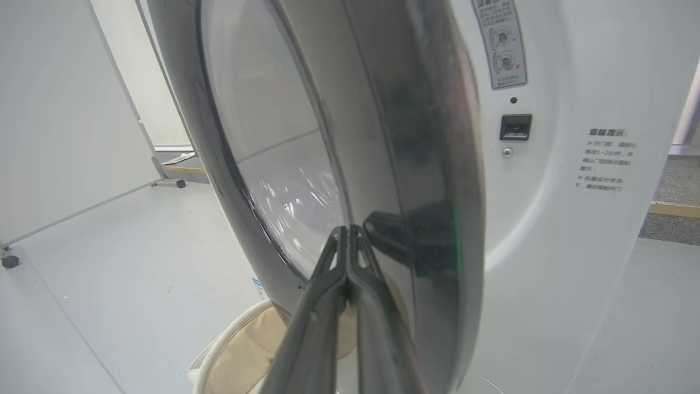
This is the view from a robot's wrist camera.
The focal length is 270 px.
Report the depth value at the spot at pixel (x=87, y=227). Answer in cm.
128 centimeters.
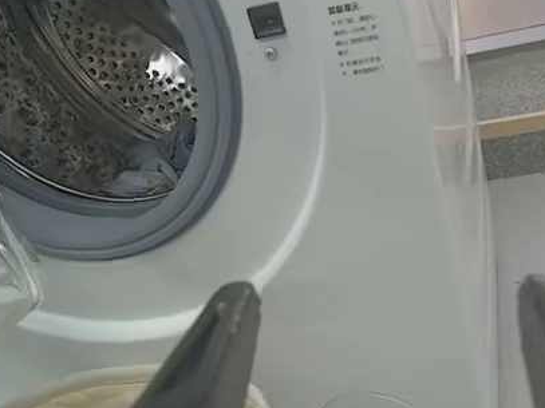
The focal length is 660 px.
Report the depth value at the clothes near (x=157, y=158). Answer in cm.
75 centimeters.
